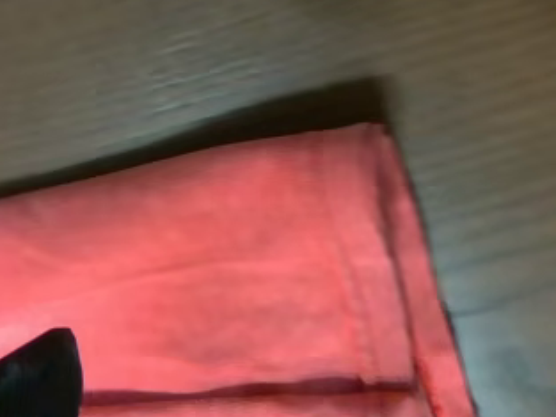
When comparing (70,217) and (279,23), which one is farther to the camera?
(70,217)

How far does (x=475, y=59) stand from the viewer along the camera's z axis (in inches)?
6.53

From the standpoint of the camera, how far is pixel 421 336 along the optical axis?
19.8cm

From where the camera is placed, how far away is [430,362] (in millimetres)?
201

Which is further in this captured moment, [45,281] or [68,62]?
[45,281]

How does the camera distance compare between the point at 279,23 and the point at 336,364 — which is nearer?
the point at 279,23

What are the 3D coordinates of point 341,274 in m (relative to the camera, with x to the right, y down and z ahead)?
(0.022, 0.022, 0.195)

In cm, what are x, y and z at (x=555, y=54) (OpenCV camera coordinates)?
(8.2, -4.6, 16.2)

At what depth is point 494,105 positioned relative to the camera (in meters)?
0.170

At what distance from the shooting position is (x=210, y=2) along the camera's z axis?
0.562 ft

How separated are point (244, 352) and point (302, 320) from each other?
0.083 feet

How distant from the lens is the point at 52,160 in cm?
19.8

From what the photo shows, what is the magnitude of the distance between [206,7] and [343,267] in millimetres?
94

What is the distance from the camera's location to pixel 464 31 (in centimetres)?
16.4

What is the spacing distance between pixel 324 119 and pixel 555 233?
0.083 metres

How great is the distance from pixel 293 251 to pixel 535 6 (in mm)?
106

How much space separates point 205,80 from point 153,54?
0.059 ft

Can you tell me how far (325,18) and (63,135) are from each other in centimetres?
9.5

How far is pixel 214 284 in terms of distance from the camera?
0.667 ft

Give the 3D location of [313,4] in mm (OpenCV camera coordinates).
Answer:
(11, -61, 167)

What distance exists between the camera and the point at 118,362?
0.723 ft
